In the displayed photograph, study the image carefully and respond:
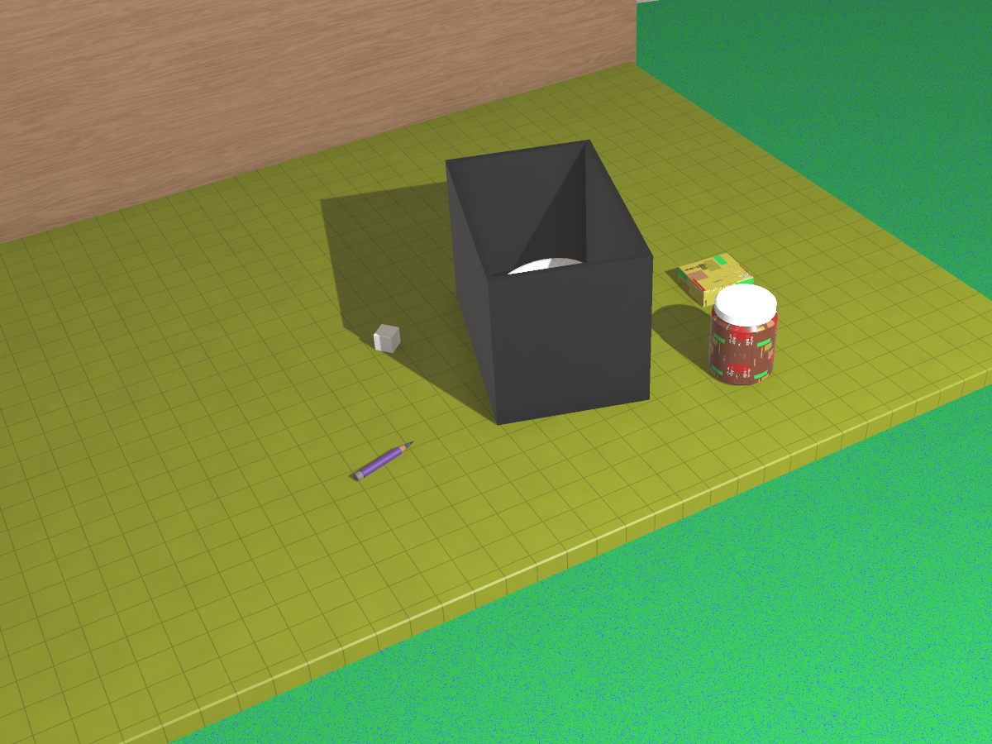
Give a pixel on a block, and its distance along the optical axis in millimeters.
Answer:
(387, 338), 1790 millimeters

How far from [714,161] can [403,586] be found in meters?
1.03

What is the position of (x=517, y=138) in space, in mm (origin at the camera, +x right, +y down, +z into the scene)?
(36, -401, 2268)

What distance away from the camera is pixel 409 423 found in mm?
1685

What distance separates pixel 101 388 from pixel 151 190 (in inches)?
19.63

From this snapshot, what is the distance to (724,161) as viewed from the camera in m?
2.17

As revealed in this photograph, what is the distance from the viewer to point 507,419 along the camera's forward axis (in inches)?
65.76

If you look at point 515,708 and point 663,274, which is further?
point 515,708

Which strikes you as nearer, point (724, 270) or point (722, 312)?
point (722, 312)

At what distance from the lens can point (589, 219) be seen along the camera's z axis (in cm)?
184.3

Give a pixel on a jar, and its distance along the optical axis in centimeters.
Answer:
(742,334), 165.3 centimeters

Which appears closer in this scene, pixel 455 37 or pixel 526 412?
pixel 526 412

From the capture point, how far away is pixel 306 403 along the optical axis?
68.05 inches

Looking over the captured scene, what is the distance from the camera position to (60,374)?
5.919ft

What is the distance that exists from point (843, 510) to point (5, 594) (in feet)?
5.50

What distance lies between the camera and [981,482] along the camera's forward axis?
265.6 cm

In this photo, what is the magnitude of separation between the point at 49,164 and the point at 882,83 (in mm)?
2803

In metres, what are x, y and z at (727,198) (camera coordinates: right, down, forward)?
(0.363, -0.272, 2.077)

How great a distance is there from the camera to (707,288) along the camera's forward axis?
1.84 m
